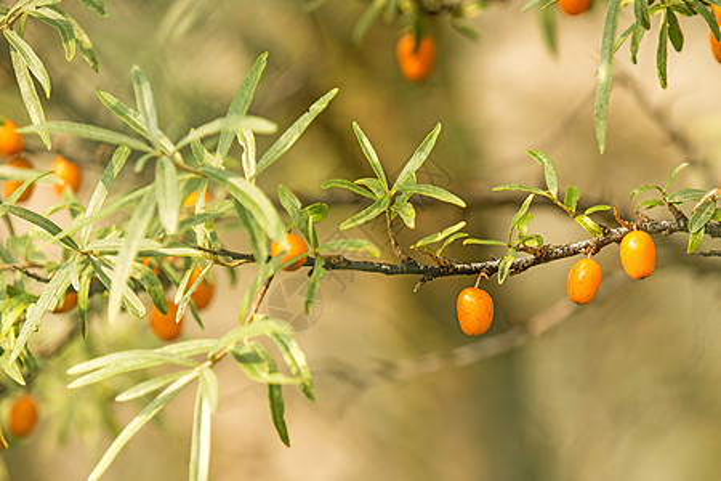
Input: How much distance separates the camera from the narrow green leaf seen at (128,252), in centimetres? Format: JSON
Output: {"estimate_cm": 20.5}
